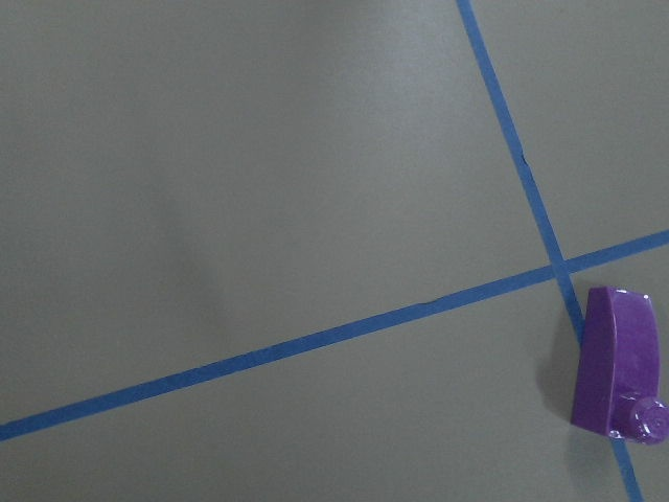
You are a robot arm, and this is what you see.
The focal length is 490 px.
- What's the camera depth reading for the point at x=365, y=428? Reply in plain English.
- Seen from the camera, the point at x=365, y=428 lies at a depth of 0.321 m.
- Q: distance between the point at x=216, y=474 and the point at x=38, y=28? Reply in plain English.
- The direct distance between the point at x=216, y=474 and the point at x=38, y=28 works out to 0.331 m.
- Judging from the image, how far is the point at x=365, y=428 from the point at x=241, y=189? Reply in plain English.
- As the crow flies, the point at x=365, y=428 to the point at x=241, y=189 is 0.181 m.
- How much is the distance from the point at x=310, y=140 to the point at x=502, y=338? Reply in plain English.
- The actual distance between the point at x=310, y=140 and the point at x=502, y=338 is close to 0.192 m.
